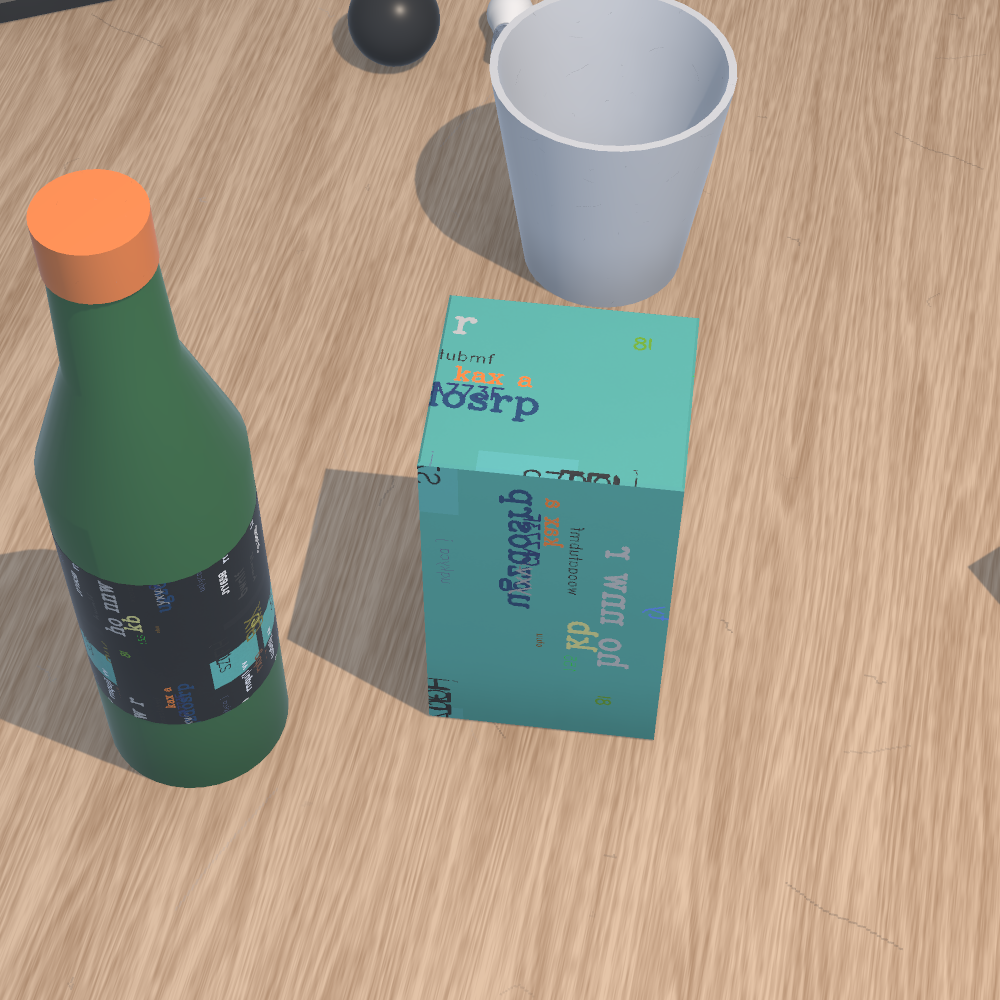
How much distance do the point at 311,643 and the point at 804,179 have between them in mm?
299

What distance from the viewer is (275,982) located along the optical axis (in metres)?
0.612

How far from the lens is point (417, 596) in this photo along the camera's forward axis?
2.295ft

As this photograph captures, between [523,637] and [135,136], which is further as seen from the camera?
[135,136]

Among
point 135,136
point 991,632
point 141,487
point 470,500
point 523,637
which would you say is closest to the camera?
point 141,487

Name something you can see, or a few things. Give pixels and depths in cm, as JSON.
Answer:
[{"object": "bottle", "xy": [151, 500], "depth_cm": 53.8}, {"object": "box", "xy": [553, 512], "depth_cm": 57.2}]

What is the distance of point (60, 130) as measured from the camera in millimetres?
845

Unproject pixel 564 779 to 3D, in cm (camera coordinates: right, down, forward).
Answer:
(2.1, 9.2, 65.5)

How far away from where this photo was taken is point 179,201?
81.9 cm

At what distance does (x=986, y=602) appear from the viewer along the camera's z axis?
0.698 m

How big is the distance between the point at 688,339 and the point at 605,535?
0.064 m

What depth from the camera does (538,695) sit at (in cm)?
65.0

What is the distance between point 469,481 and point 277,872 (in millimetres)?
155

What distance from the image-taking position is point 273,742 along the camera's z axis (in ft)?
2.166

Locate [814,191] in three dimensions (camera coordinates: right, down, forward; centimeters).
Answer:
(13.0, -12.7, 82.4)

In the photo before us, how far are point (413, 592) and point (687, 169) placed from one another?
0.183 meters

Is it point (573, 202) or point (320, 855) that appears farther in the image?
point (573, 202)

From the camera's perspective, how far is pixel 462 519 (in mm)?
580
